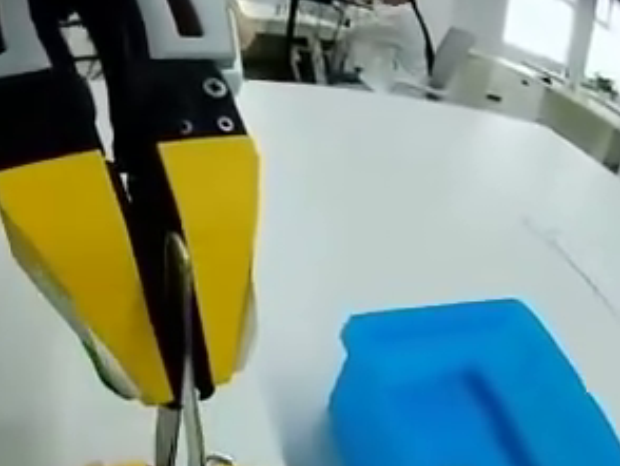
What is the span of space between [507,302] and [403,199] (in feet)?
0.73

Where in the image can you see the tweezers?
(178,431)

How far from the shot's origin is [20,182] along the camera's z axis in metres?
0.06

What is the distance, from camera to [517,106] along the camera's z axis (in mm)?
3017

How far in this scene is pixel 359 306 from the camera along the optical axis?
28.9 centimetres

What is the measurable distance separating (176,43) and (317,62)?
7.679 ft

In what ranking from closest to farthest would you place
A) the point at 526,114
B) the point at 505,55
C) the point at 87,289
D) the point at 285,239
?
the point at 87,289 < the point at 285,239 < the point at 526,114 < the point at 505,55

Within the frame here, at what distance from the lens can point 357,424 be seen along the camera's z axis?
7.12 inches

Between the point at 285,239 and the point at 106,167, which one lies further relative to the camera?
the point at 285,239

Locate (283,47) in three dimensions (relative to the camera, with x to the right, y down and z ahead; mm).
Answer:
(-90, -929, 2114)

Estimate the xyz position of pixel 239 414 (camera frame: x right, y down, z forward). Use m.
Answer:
(-0.031, 0.086, 0.199)

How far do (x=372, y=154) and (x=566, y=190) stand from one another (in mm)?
359

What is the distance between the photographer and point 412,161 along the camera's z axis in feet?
1.80

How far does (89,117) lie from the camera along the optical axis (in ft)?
0.25

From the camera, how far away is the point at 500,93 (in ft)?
10.96

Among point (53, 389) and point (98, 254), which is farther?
point (53, 389)

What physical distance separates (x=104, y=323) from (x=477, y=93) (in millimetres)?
4240

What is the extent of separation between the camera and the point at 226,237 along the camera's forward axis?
3.23 inches
